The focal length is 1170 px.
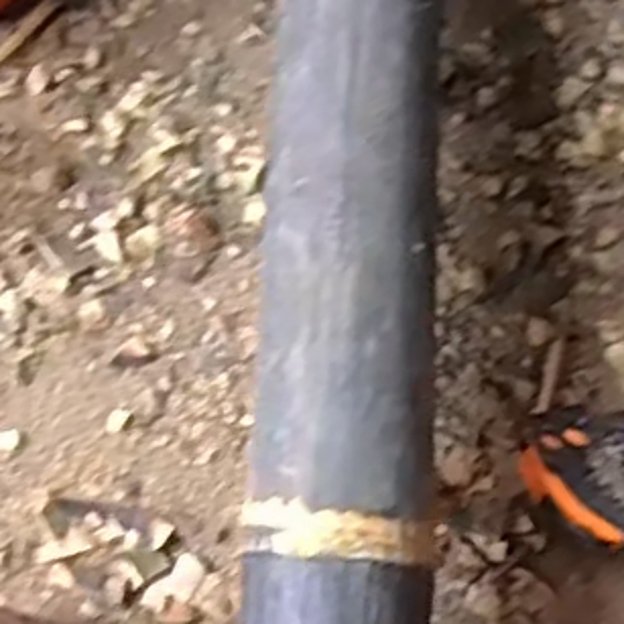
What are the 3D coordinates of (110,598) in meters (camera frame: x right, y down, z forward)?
(-0.082, 0.117, 0.477)

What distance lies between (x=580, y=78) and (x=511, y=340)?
133mm

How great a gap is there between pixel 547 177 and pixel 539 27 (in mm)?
74

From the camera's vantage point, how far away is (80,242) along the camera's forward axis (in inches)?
20.28

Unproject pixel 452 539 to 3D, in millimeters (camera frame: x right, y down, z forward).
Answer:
(59, 95, 489)

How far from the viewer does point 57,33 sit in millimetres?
544

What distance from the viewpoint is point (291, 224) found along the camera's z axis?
0.43 m

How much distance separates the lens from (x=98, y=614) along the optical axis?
0.48 meters

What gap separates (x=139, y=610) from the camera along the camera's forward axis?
0.48m

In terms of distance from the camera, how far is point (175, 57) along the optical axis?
54.3 centimetres

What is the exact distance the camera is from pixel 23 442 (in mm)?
494

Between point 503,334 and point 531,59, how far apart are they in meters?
0.13

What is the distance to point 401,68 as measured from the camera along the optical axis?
439 millimetres

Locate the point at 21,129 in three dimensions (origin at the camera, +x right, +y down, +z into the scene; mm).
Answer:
(-132, -83, 530)

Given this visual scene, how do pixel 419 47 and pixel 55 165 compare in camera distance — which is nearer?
pixel 419 47

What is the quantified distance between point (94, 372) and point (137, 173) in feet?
0.30

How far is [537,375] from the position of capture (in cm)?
50.9

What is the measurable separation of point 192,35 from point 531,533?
27.3 centimetres

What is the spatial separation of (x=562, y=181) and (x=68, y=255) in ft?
0.74

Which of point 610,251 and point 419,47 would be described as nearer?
point 419,47
